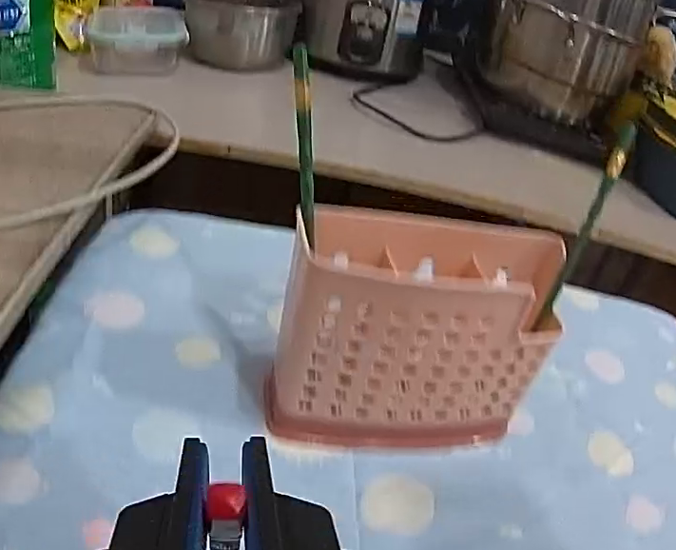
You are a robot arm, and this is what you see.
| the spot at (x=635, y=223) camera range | 0.76 m |
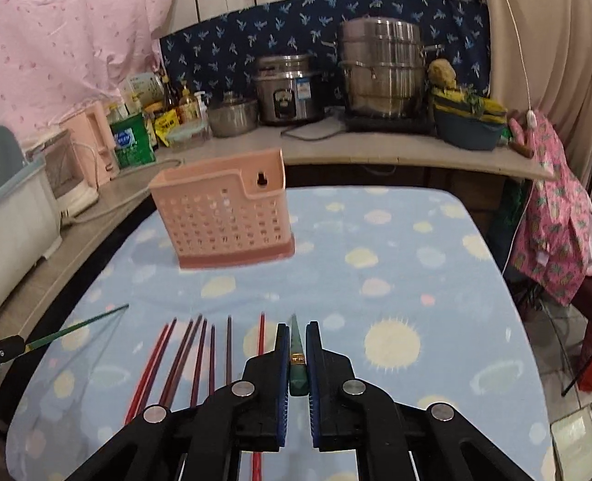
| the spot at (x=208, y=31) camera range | 0.96 m |
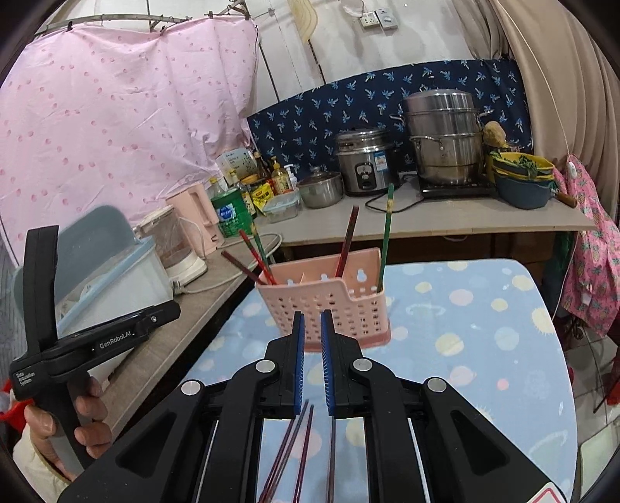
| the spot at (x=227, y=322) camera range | 0.53 m |
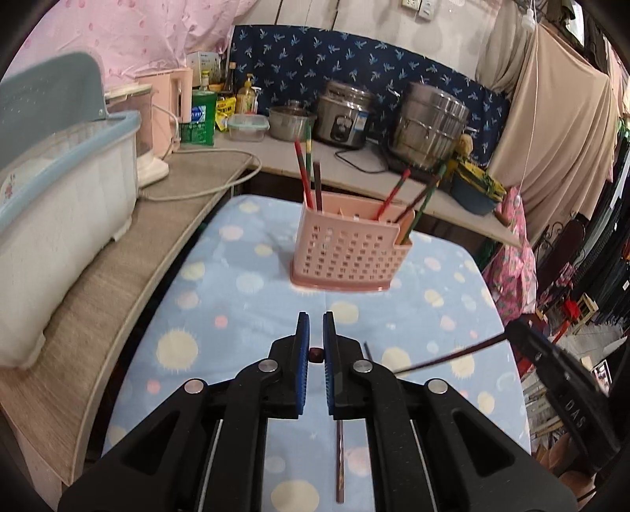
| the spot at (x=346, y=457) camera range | 0.22 m |
